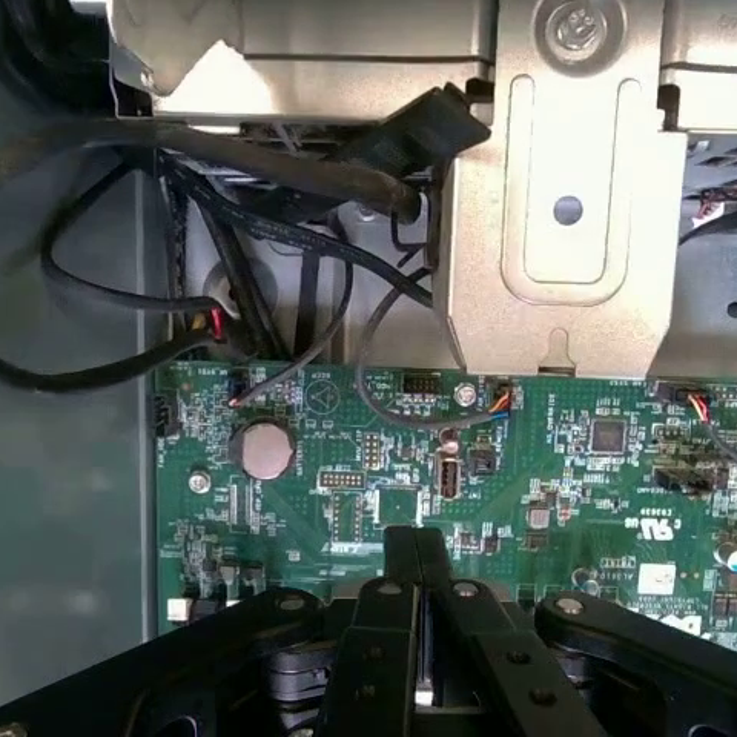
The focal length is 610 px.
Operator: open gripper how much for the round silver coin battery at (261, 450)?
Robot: 2 cm.
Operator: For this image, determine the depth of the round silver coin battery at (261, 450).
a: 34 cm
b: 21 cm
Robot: b: 21 cm
